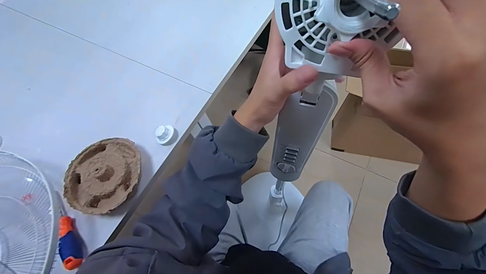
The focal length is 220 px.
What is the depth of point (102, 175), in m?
0.454
